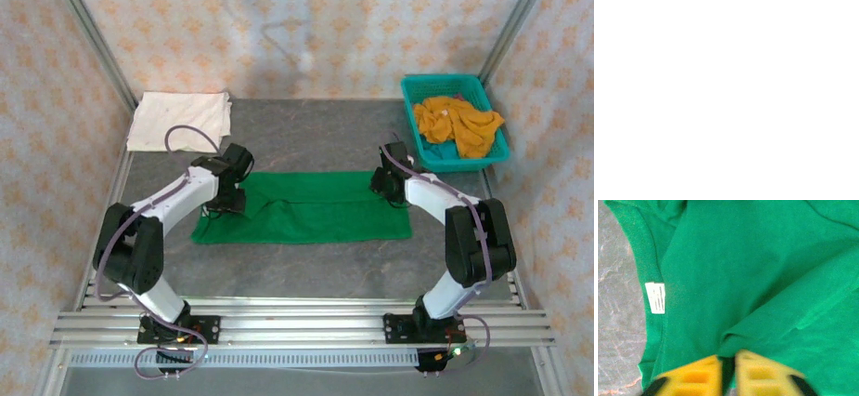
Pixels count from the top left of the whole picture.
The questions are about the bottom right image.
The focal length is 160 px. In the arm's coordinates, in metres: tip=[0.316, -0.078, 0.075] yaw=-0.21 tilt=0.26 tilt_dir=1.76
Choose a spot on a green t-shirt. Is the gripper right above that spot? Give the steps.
Green t-shirt: at (740, 261)
Going straight down, the gripper lands at: (730, 348)
Error right in the image: about 0.007 m
Error up in the image: about 0.056 m
Image right, in the arm's axes = (cos(yaw), sin(yaw)) = (cos(-0.21), sin(-0.21)) = (0.978, -0.208)
Image up, in the arm's axes = (-sin(yaw), cos(yaw)) = (0.208, 0.978)
Move = error right * image right + error up * image up = 0.007 * (0.978, -0.208) + 0.056 * (0.208, 0.978) = (0.018, 0.053) m
Target = tip + move = (0.316, -0.078) + (0.018, 0.053) = (0.334, -0.025) m
Length of the move = sqrt(0.018^2 + 0.053^2) = 0.056 m
Lined up (within 0.02 m)? 0.056 >= 0.02, so no
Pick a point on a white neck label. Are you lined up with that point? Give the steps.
White neck label: at (655, 298)
Going straight down, the gripper lands at: (730, 348)
Error right in the image: about -0.078 m
Error up in the image: about 0.023 m
Image right, in the arm's axes = (cos(yaw), sin(yaw)) = (cos(-0.21), sin(-0.21)) = (0.978, -0.208)
Image up, in the arm's axes = (-sin(yaw), cos(yaw)) = (0.208, 0.978)
Move = error right * image right + error up * image up = -0.078 * (0.978, -0.208) + 0.023 * (0.208, 0.978) = (-0.072, 0.039) m
Target = tip + move = (0.316, -0.078) + (-0.072, 0.039) = (0.244, -0.039) m
Length of the move = sqrt((-0.072)^2 + 0.039^2) = 0.082 m
Lined up (within 0.02 m)? 0.082 >= 0.02, so no
